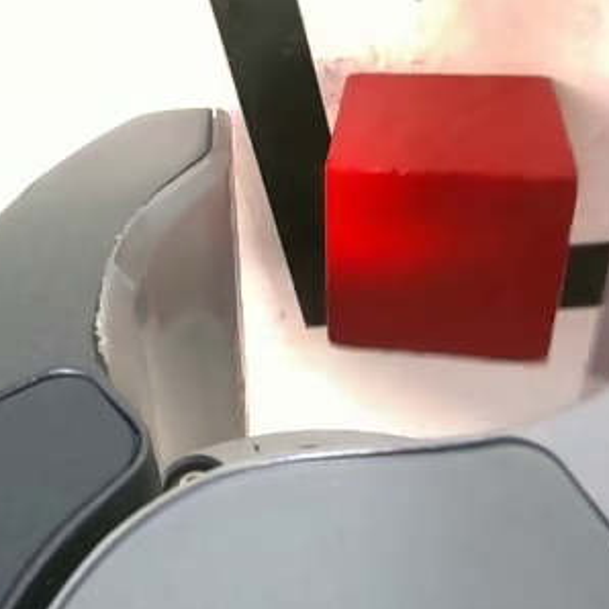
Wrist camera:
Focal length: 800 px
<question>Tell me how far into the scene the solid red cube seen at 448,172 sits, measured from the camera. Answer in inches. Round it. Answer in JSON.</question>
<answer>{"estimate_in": 5}</answer>
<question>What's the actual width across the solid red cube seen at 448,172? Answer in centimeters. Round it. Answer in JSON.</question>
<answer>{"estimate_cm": 4}</answer>
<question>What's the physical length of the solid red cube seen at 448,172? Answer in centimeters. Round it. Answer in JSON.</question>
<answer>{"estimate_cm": 5}</answer>
